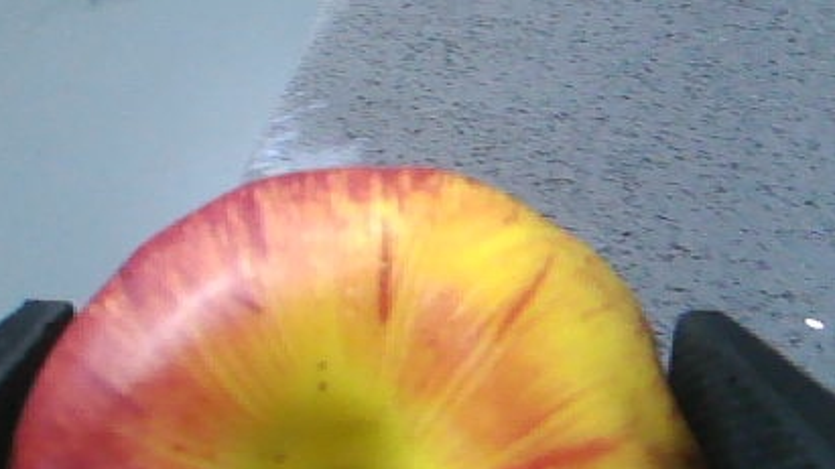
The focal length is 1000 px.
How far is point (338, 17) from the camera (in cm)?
55.8
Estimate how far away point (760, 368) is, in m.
0.10
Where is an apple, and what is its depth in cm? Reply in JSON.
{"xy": [362, 413], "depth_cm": 9.5}
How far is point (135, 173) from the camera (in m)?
1.55
